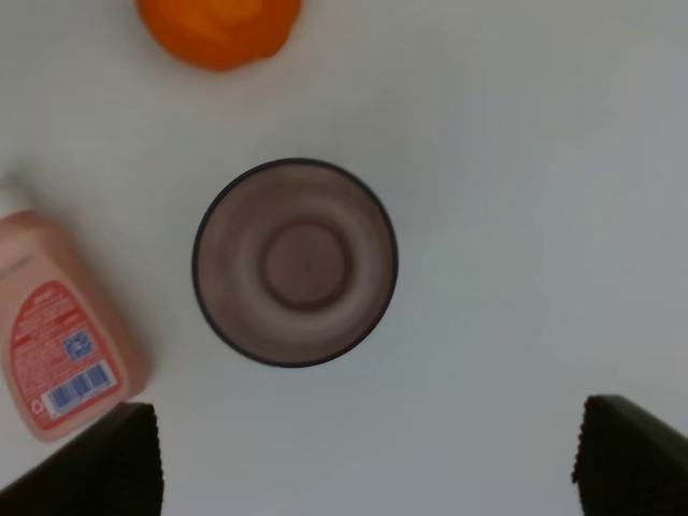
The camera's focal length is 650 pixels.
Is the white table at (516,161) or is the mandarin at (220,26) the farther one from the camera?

the white table

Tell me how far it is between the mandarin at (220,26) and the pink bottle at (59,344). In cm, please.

about 15.1 centimetres

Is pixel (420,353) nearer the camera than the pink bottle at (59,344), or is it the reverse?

the pink bottle at (59,344)

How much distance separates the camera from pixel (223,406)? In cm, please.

about 32.0 centimetres

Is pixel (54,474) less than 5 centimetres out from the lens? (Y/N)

N

